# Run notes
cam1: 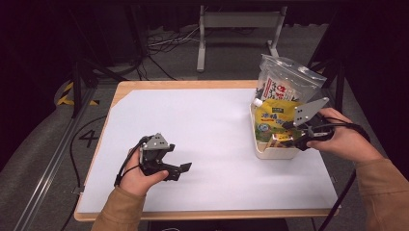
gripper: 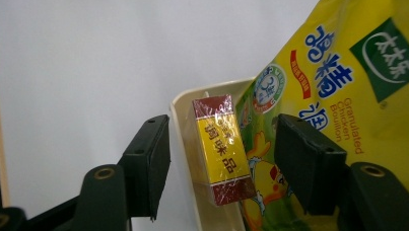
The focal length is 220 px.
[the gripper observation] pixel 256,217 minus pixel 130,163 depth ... 8.3 centimetres
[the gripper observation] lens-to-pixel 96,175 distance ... 6.4 centimetres
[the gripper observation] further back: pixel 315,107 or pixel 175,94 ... pixel 175,94
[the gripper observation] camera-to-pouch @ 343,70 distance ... 11.1 centimetres
